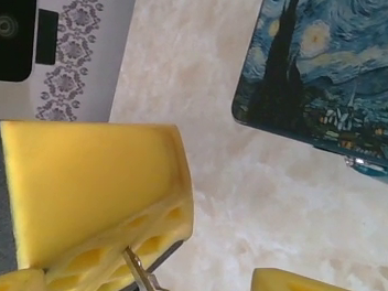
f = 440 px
Say which is nearer to the lens: the pale marbled table @ [266, 200] or point [136, 1]. Use a full sentence. -> Of the two, the pale marbled table @ [266, 200] and point [136, 1], the one nearest the camera is the pale marbled table @ [266, 200].
Say which is nearer to the lens: point [318, 53] or point [46, 152]. Use a full sentence. -> Of the two, point [318, 53] and point [46, 152], the one nearest the camera is point [46, 152].
Say which is nearer to the lens: point [376, 230] or point [256, 153]. Use a full sentence. -> Of the two, point [376, 230] and point [256, 153], the one nearest the camera is point [376, 230].
Say which is nearer to the lens: point [88, 175] or point [219, 159]. Use a full sentence. -> Of the two, point [88, 175] and point [219, 159], the one nearest the camera is point [88, 175].
Report the point-to-point distance between the pale marbled table @ [266, 200] and point [318, 53]. (Unit: mm) Use a full sentence. -> The direct distance between the pale marbled table @ [266, 200] and point [318, 53] works out to 153mm.
